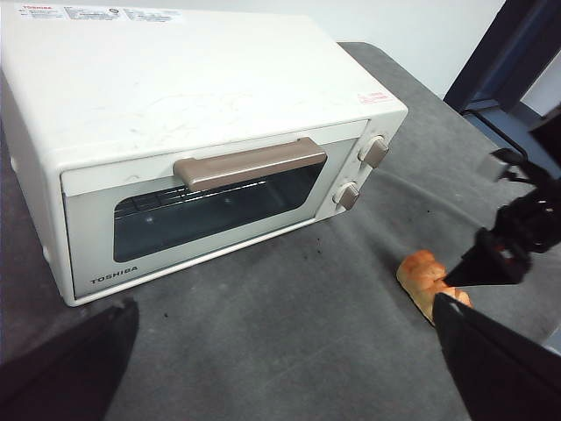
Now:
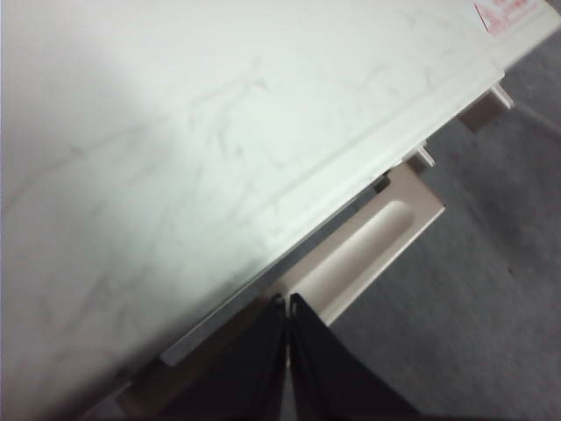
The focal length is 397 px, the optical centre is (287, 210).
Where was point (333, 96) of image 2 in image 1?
[280, 105]
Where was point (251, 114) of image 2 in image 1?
[245, 101]
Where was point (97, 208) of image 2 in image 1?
[186, 109]
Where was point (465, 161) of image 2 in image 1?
[397, 228]
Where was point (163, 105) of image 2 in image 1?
[213, 92]
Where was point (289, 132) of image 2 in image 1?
[259, 109]
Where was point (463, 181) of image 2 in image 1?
[395, 238]
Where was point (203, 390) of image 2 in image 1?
on the gripper
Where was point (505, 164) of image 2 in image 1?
[428, 235]
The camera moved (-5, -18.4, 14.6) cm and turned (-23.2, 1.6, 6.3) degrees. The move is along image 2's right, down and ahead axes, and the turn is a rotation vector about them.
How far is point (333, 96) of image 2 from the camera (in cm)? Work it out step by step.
In image 1: (280, 105)
Lens distortion: small
Without the rotation = (280, 105) rotated by (23.2, -1.6, -6.3) degrees = (242, -98)
Shift in y = -98 − 96 = -194 px
Pixels from centre = -98 − 210 = -308 px
Depth = (focal length × move down − pixels from centre × move ahead) / shift = (397 × (-18.4) − (-308) × 14.6) / (-194) = (-7304.8 − (-4496.8)) / (-194) = -2808 / (-194) = 14.5 cm
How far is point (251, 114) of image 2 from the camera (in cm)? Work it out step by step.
In image 1: (245, 101)
Lens distortion: small
Without the rotation = (245, 101) rotated by (23.2, -1.6, -6.3) degrees = (198, -99)
Shift in y = -99 − 114 = -213 px
Pixels from centre = -99 − 210 = -309 px
Depth = (focal length × move down − pixels from centre × move ahead) / shift = (397 × (-18.4) − (-309) × 14.6) / (-213) = (-7304.8 − (-4511.4)) / (-213) = -2793.4 / (-213) = 13.1 cm
